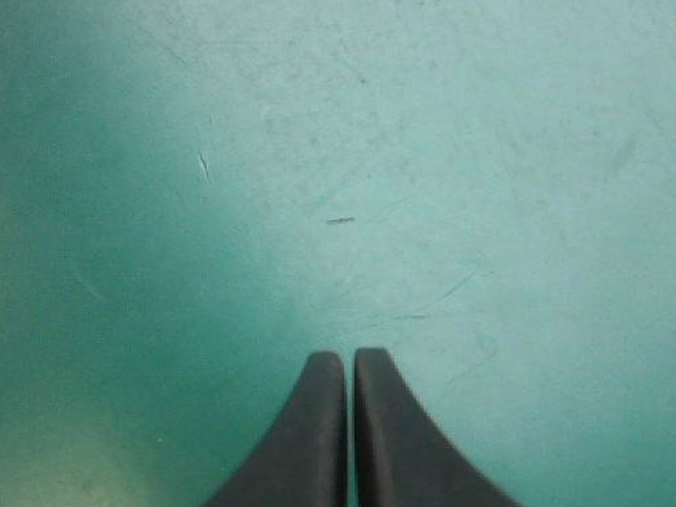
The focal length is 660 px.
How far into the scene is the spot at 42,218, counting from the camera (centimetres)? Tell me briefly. The camera is separated from the spot at 42,218 by 21.6 centimetres.
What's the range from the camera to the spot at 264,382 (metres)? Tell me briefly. The range from the camera to the spot at 264,382 is 0.207 metres.
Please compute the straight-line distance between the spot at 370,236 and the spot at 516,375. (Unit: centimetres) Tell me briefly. The spot at 370,236 and the spot at 516,375 are 6.3 centimetres apart.
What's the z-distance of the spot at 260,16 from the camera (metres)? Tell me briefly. The camera sees the spot at 260,16 at a depth of 0.231 metres.
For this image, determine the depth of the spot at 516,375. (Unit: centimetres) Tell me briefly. The range from the camera to the spot at 516,375 is 20.9 centimetres.
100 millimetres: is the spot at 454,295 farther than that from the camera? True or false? true
